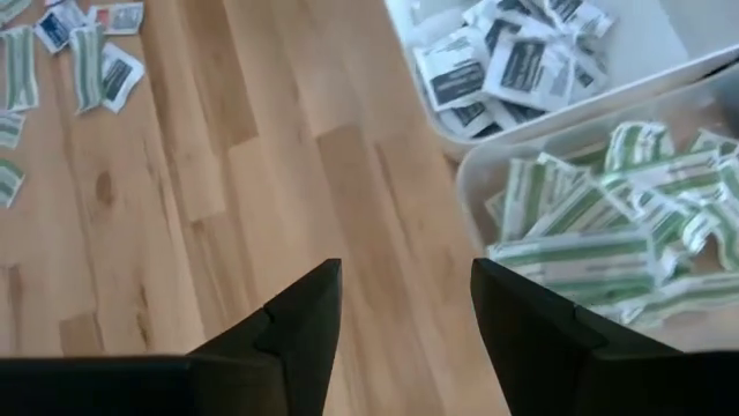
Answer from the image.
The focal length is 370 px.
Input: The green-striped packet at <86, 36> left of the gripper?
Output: yes
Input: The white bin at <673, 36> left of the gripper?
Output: no
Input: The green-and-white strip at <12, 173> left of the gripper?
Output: yes
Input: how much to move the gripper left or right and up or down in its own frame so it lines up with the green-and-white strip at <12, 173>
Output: left by 354 millimetres / down by 37 millimetres
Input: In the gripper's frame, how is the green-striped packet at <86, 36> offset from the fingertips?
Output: left by 289 millimetres / up by 84 millimetres / forward by 291 millimetres
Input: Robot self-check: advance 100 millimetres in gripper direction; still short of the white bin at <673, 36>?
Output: yes
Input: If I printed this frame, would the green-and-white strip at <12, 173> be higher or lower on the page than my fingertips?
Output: higher
